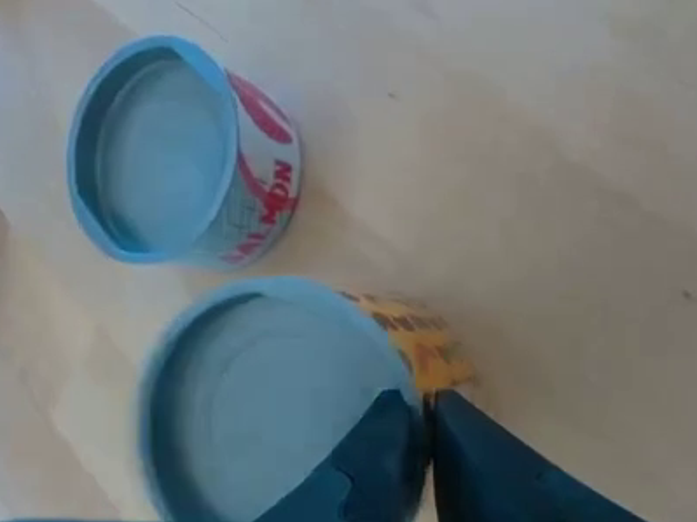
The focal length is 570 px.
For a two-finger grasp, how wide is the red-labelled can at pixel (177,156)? 6.3 cm
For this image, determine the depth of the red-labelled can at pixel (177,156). 14.9 cm
